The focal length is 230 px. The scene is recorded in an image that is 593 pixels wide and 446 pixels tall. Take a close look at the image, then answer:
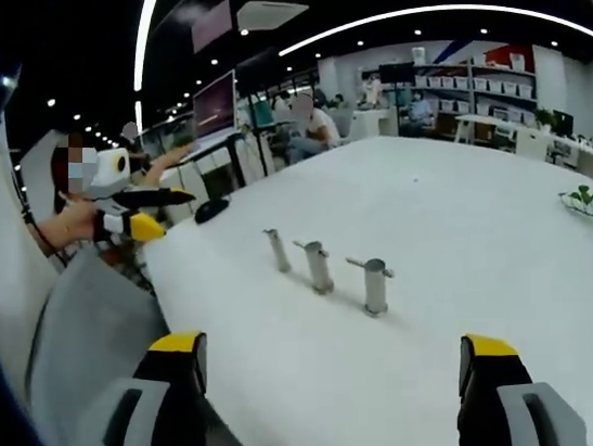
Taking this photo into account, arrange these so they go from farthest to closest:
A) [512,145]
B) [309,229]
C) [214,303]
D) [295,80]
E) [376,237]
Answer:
[295,80], [512,145], [309,229], [376,237], [214,303]

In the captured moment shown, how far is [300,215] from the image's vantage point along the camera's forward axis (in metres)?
0.471

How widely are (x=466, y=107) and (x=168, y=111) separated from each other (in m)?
6.766

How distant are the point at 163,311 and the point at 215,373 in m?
0.161

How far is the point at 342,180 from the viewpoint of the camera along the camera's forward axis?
23.67 inches

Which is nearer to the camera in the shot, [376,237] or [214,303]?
[214,303]

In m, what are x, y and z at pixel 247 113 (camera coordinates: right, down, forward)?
(-0.486, -1.034, 1.975)

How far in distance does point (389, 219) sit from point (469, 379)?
345 mm

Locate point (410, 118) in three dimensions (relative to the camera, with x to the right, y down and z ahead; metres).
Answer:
(2.167, -2.111, 3.807)

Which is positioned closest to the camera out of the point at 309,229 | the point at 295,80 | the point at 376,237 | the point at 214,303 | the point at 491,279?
the point at 491,279

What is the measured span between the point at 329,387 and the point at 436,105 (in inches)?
217.83

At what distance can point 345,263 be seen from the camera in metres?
0.307

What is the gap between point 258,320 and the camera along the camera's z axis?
25.2 centimetres

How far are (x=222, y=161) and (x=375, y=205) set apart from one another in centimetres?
189.6

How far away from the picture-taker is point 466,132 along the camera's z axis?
11.422 feet

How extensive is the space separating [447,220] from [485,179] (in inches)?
11.17

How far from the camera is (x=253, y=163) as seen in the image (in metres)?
2.235

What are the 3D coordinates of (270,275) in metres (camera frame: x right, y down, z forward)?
(-0.038, 0.074, 0.322)

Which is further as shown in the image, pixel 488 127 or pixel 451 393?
pixel 488 127

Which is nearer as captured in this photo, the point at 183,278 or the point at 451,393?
the point at 451,393

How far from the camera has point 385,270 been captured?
19.5 cm

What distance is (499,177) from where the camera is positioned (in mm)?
444

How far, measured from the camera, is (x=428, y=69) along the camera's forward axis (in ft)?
12.119
